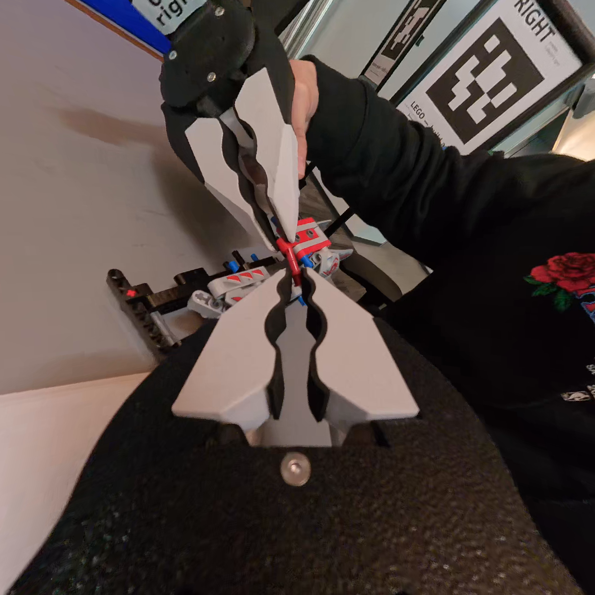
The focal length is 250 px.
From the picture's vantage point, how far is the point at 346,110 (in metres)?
0.26

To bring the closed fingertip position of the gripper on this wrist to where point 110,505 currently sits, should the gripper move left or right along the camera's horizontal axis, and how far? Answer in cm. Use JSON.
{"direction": "left", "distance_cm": 3.6}

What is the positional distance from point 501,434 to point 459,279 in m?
0.17

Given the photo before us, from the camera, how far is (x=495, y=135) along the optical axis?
1.792ft

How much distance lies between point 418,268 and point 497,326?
3635 mm

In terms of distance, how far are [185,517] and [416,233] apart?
15.67 inches

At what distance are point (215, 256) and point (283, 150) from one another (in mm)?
119

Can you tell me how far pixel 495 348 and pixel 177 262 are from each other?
309 millimetres

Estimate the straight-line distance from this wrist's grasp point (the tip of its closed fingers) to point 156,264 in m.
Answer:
0.11

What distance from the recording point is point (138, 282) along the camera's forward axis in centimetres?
16.7

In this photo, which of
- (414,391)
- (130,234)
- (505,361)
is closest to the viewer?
(414,391)

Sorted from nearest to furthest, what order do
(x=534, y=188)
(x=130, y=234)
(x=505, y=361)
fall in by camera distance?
(x=130, y=234) → (x=505, y=361) → (x=534, y=188)

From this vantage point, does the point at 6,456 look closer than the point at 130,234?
Yes

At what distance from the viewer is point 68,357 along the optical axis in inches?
4.87

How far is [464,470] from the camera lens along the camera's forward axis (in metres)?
0.05

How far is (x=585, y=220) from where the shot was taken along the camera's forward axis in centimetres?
24.0

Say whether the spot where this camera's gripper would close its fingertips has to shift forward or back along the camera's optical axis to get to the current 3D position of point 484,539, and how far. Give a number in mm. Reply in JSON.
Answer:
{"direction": "back", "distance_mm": 111}

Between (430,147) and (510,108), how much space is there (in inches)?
15.71

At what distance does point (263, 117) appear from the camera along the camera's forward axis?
144 mm

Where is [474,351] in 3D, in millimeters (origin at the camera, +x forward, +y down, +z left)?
(262, 57, -186)

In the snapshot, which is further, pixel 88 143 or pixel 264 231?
pixel 88 143

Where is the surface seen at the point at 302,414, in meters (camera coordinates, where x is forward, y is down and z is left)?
(0.201, 0.094, -0.004)

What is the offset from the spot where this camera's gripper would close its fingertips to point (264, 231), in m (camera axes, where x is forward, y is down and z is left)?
(-0.006, -0.025, 0.019)

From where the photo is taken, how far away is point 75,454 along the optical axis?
0.11 m

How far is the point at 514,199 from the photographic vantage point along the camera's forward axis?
29.4 centimetres

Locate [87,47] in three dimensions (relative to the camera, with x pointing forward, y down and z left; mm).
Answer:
(262, -262, 220)

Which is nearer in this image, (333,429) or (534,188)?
(333,429)
